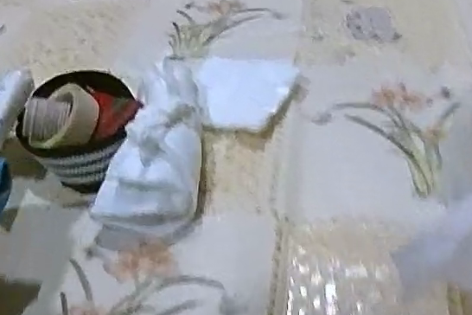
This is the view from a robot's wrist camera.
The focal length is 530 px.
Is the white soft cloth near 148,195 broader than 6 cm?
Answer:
nope
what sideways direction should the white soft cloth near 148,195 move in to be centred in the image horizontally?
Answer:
right
